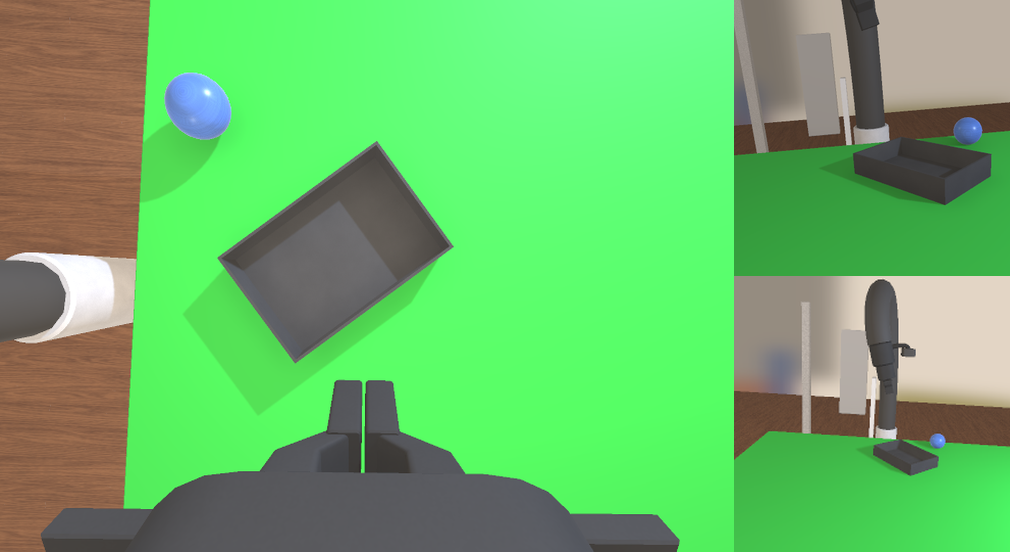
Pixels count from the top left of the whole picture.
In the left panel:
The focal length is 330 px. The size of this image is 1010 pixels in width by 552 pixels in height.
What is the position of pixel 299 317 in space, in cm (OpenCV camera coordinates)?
(-7.1, 4.4, 34.0)

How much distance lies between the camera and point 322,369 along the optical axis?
0.344 meters

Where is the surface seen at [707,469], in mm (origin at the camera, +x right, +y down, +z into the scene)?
(365, 207, 350)

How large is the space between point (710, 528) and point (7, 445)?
177.9 centimetres

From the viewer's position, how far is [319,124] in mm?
342

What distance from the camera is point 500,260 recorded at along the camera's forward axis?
34.5 cm

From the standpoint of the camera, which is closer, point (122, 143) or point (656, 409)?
point (656, 409)

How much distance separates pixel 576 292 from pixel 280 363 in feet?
1.058

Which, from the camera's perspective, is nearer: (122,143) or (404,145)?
(404,145)

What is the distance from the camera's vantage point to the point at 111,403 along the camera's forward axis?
110.5 centimetres

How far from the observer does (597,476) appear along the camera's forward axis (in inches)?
13.71

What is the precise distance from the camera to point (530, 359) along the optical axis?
0.347 meters

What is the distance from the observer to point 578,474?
13.70 inches

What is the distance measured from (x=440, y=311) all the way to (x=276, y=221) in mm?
191

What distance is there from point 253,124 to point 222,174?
0.061 metres

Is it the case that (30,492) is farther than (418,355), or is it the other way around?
(30,492)

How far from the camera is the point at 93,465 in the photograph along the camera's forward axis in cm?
110.5
